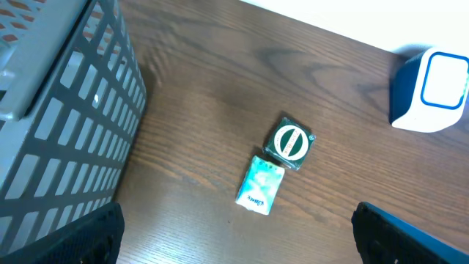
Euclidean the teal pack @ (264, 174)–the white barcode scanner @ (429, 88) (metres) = 0.29
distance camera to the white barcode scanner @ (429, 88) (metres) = 0.37
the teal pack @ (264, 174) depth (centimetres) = 36
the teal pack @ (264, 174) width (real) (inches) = 2
